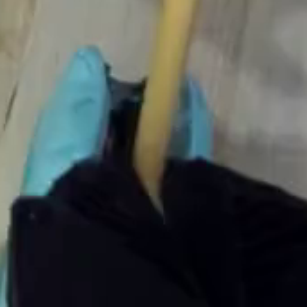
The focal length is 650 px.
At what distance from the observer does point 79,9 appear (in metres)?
0.433

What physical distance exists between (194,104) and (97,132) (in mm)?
49

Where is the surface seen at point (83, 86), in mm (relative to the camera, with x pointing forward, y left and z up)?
(337, 36, 34)

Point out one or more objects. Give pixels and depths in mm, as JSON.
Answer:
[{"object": "bag", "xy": [58, 135], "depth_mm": 328}]

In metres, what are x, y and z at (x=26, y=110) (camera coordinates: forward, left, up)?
(0.412, 0.080, 0.027)

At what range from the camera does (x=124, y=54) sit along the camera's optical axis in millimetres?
428

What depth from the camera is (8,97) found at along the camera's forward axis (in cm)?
41.3

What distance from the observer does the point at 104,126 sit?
33.0 centimetres

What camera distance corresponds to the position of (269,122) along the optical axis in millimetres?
426

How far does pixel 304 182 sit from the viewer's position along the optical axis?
1.373 ft

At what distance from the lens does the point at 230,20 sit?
44.1 centimetres

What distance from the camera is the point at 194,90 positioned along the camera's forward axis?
0.343 meters
